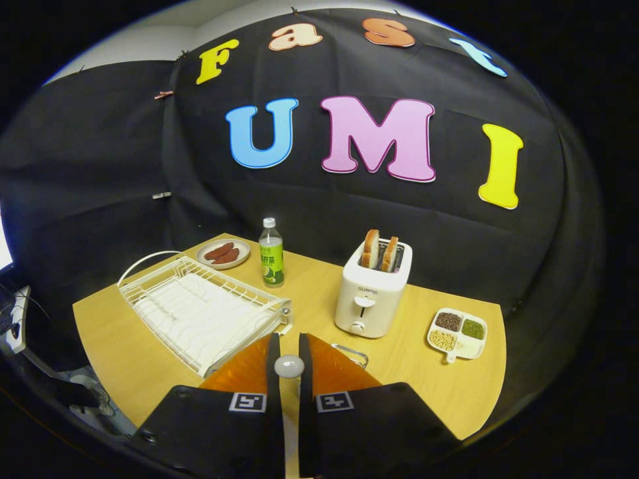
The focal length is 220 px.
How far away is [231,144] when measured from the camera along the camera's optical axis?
29.46 inches

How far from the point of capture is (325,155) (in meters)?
0.646

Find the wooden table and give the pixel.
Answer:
(140,359)

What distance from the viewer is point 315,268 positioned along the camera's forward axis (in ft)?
2.308

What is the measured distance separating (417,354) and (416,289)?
10.21 inches

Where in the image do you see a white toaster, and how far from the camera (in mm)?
(371,293), 361 mm

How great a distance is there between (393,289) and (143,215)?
117.8cm

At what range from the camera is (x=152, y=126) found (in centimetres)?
73.8

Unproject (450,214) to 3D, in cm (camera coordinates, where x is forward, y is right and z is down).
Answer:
(57.9, 40.6, -9.0)

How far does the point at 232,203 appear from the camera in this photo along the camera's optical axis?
0.890 metres

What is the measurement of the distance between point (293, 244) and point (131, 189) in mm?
891

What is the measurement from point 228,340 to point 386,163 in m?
0.662

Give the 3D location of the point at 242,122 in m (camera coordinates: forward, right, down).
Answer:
(0.689, -0.277, -0.527)

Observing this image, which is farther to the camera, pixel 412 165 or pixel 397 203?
pixel 397 203

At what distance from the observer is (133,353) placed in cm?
27.8

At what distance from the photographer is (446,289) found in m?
0.659

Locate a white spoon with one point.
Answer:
(289,366)

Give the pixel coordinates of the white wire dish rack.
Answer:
[200,312]

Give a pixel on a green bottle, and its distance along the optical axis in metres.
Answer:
(271,254), 0.533 metres

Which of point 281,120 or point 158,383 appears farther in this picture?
point 281,120

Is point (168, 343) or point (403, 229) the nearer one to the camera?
point (168, 343)

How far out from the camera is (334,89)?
0.539m
